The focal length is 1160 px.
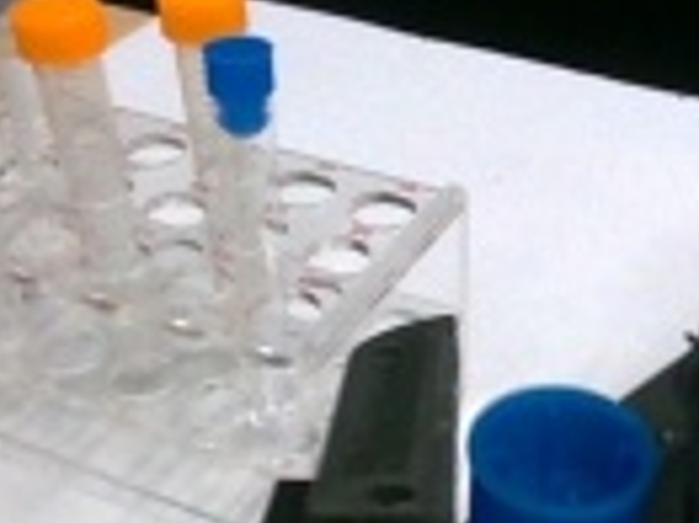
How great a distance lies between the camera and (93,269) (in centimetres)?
29.4

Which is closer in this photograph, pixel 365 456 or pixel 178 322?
pixel 365 456

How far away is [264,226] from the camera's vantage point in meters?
0.306

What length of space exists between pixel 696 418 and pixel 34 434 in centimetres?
27.5

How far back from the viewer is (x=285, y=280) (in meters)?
0.284

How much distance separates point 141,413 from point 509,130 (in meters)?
0.208

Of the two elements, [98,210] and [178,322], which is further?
[98,210]

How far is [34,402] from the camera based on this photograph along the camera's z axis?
35.5 cm

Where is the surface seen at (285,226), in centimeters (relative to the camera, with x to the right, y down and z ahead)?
(-1.5, -0.8, 30.4)

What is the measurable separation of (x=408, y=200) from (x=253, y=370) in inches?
2.84

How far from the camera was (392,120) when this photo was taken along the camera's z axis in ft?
1.619

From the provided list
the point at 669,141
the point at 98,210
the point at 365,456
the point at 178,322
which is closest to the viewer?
the point at 365,456

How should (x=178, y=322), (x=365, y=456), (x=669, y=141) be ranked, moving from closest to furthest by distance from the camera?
(x=365, y=456) < (x=178, y=322) < (x=669, y=141)

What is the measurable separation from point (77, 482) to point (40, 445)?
0.021 m

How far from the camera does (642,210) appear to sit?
425mm

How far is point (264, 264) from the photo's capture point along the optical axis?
0.291 meters

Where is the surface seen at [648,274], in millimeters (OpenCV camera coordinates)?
(103, 5, 393)

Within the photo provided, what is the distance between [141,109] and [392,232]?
0.244 m

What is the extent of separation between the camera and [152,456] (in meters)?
0.334

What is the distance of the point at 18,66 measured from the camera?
34.2 cm

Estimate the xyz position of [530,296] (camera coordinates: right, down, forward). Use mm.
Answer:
(62, 12, 387)

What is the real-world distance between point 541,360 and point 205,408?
0.342 feet
